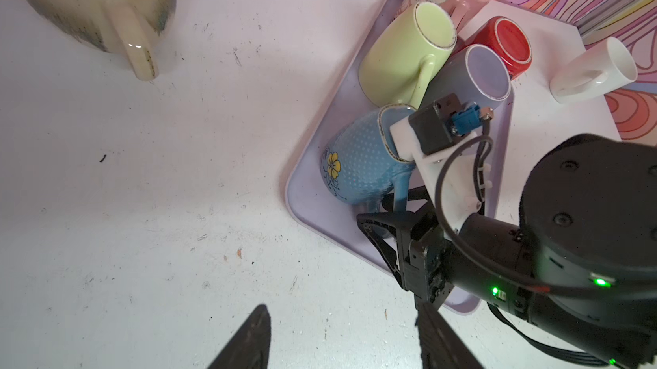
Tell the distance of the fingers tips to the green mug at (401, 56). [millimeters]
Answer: 261 millimeters
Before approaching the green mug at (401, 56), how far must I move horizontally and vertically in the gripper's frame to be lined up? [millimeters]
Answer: 66 millimeters right, 62 millimeters up
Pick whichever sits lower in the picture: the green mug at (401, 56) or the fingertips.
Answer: the fingertips
